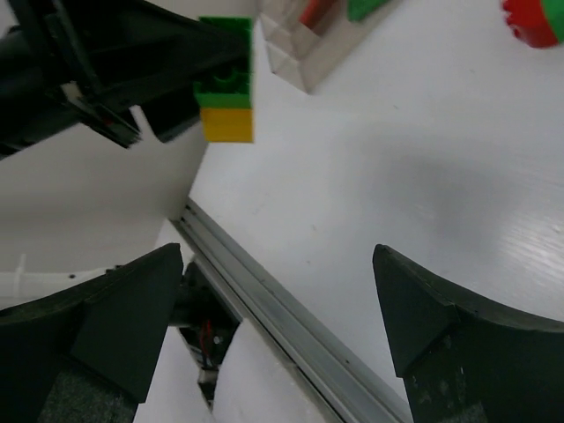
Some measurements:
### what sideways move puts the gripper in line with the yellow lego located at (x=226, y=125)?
Left 3.3 cm

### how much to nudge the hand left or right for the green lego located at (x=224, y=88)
Left 3.1 cm

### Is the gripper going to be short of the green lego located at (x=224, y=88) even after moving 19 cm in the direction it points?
Nope

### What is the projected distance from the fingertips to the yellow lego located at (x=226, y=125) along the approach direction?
~9.1 cm

